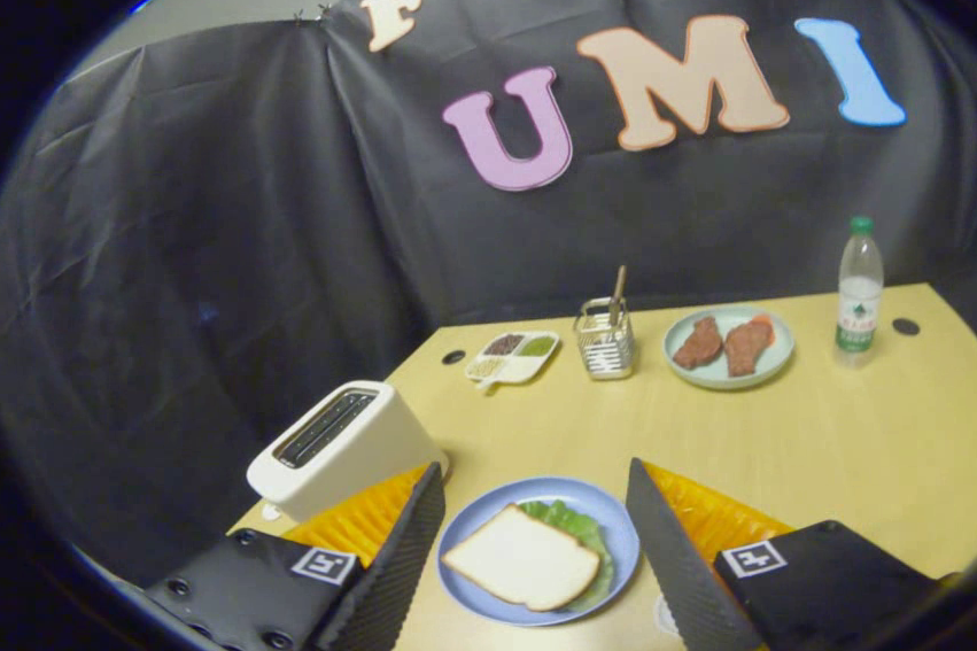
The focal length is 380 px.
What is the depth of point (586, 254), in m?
0.863
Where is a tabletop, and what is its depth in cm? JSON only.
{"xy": [831, 439], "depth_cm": 32.3}
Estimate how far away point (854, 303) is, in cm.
34.2
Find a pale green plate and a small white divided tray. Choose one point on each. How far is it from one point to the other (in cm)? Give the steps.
Pale green plate: pixel (718, 378), depth ≈ 45.9 cm
Small white divided tray: pixel (513, 357), depth ≈ 68.6 cm
Gap in the image plane ≈ 28.6 cm
Depth gap = 68.6 - 45.9 = 22.7 cm
Total distance = sqrt(gap in the image plane^2 + depth gap^2) = sqrt(28.6^2 + 22.7^2) = 36.5 cm
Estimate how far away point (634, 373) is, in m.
0.567
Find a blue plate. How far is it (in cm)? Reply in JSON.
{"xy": [486, 604], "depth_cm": 24.5}
